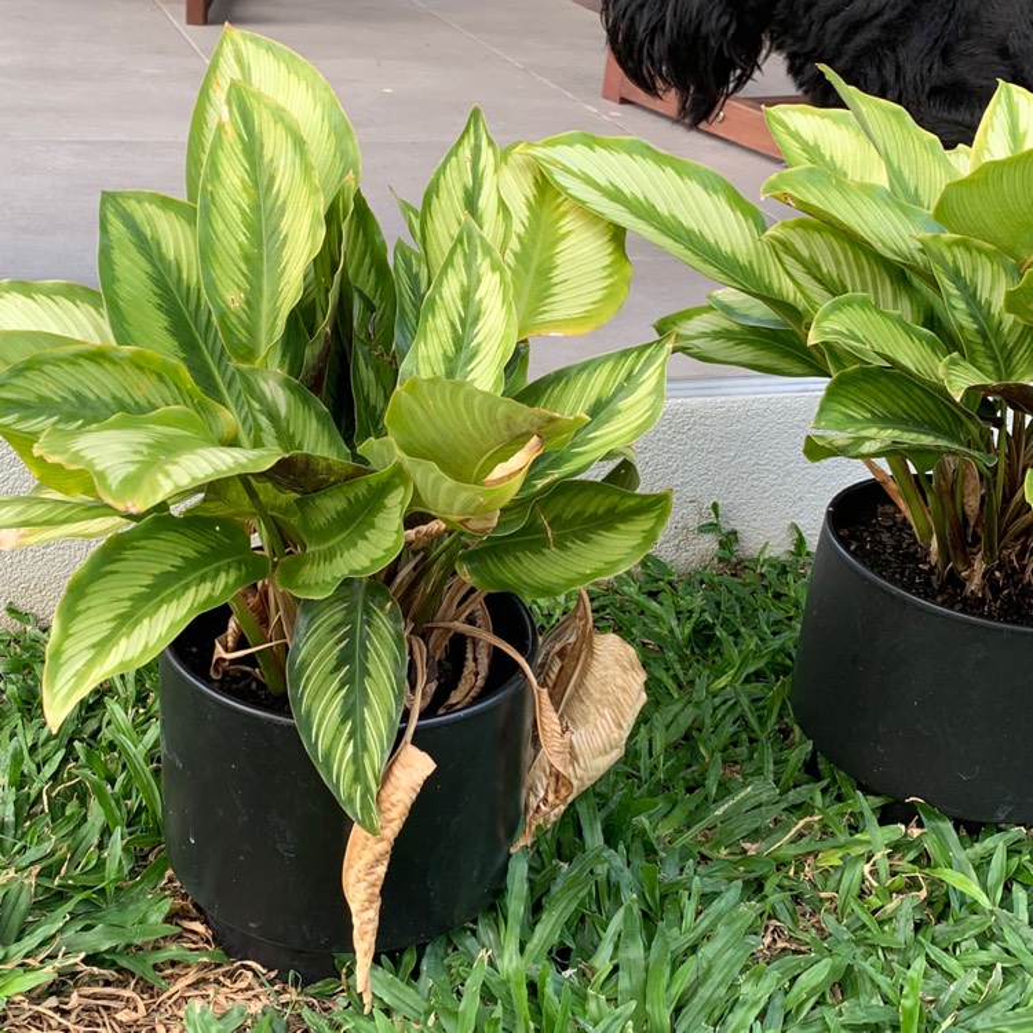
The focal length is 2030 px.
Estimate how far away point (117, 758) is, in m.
2.042
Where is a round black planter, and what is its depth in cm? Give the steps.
Location: (303, 831)
Endpoints: (165, 836), (521, 789)
Apparent size = sqrt((521 - 165)**2 + (836 - 789)**2) = 359 px
True size ~ 30.0 cm
Depth = focal length * true size / apparent size = 2030 * 30.0 / 359 = 169.6 cm
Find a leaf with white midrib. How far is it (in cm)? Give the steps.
Location: (164, 289)
Endpoints: (115, 193), (244, 441)
Apparent size = sqrt((244 - 115)**2 + (441 - 193)**2) = 280 px
True size ~ 22.1 cm
Depth = focal length * true size / apparent size = 2030 * 22.1 / 280 = 160.2 cm
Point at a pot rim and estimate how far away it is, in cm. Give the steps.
Location: (423, 722)
Endpoints: (181, 675), (533, 664)
Apparent size = sqrt((533 - 181)**2 + (675 - 664)**2) = 352 px
True size ~ 28.9 cm
Depth = focal length * true size / apparent size = 2030 * 28.9 / 352 = 166.7 cm
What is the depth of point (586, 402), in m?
1.640
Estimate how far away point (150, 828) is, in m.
1.936
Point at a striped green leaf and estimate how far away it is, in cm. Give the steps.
Location: (255, 221)
Endpoints: (252, 364), (261, 94)
Apparent size = sqrt((261 - 252)**2 + (364 - 94)**2) = 270 px
True size ~ 20.8 cm
Depth = focal length * true size / apparent size = 2030 * 20.8 / 270 = 156.4 cm
